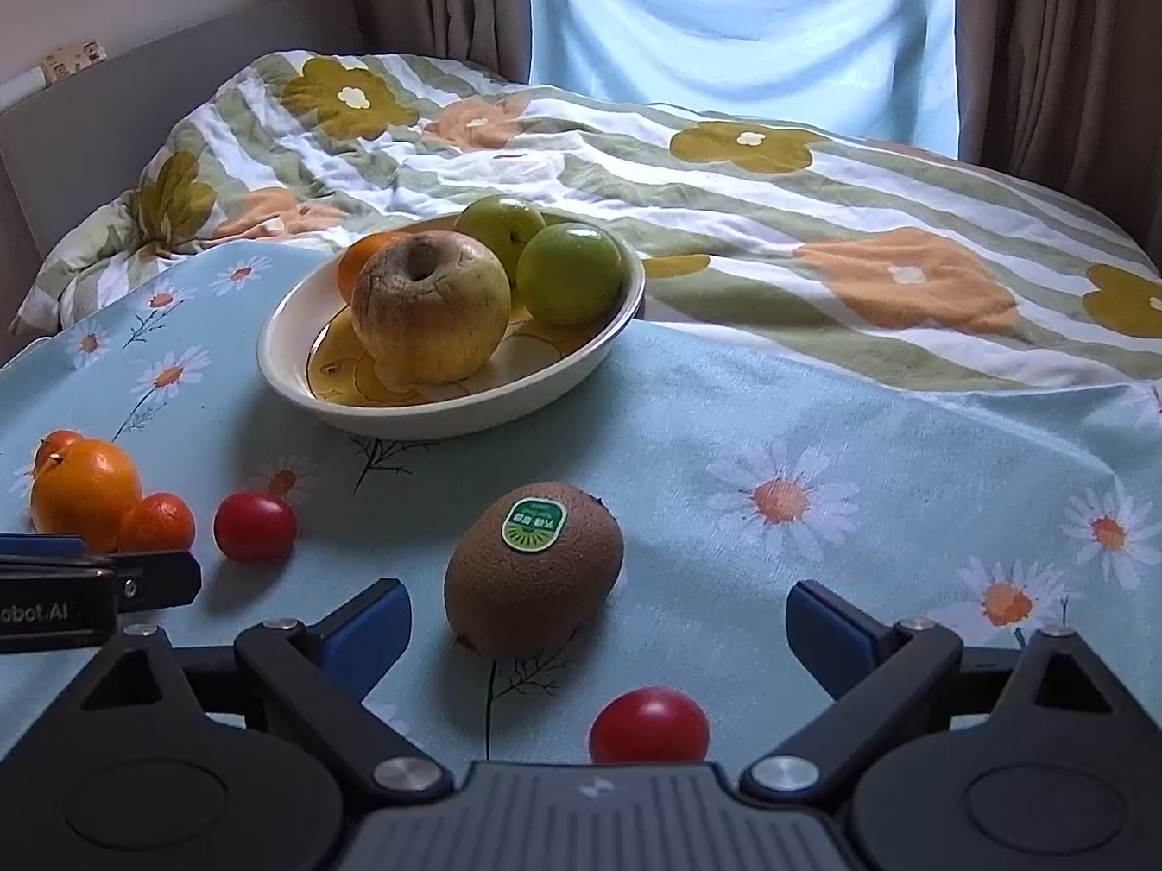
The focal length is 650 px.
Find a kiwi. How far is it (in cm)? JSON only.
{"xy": [516, 603], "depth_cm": 18.7}
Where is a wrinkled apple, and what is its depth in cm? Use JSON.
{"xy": [430, 299], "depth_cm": 25.7}
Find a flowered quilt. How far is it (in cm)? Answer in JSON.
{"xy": [890, 264], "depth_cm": 71.3}
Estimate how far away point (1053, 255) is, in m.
0.745
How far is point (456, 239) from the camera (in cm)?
27.7
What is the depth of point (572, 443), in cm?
27.4
